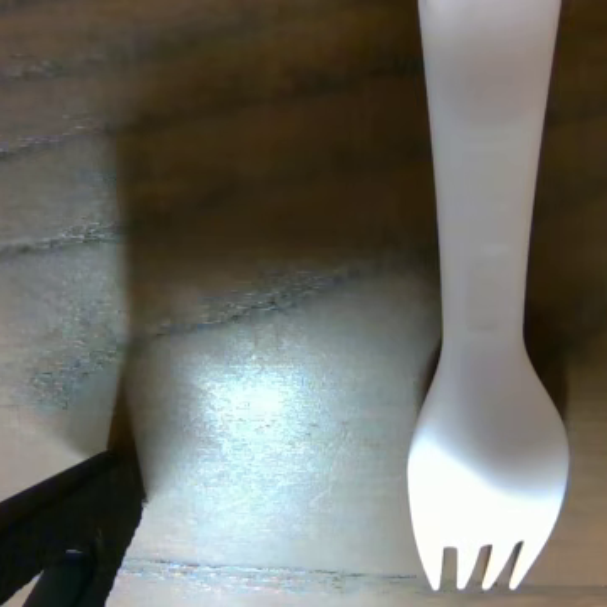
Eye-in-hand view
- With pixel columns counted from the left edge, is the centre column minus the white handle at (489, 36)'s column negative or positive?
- negative
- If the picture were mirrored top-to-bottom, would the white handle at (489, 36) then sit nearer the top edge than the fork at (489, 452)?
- no
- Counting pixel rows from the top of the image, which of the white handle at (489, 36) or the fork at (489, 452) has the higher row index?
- the fork
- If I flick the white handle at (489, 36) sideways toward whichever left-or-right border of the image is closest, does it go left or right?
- right
